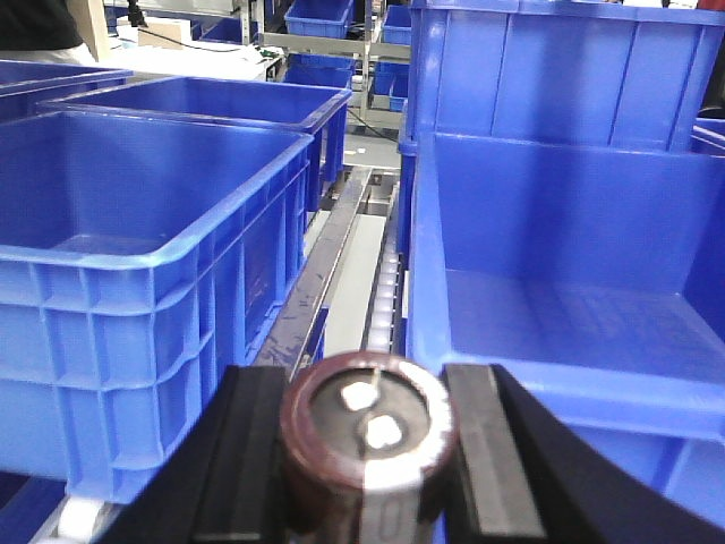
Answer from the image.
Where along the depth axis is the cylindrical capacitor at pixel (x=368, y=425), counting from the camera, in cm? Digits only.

8.3

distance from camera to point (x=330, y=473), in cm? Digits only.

7.5

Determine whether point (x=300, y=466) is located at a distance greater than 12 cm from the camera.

No.

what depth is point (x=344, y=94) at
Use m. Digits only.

1.011

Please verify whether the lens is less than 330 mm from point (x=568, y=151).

No.

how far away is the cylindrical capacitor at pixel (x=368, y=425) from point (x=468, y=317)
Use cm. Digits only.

52.7

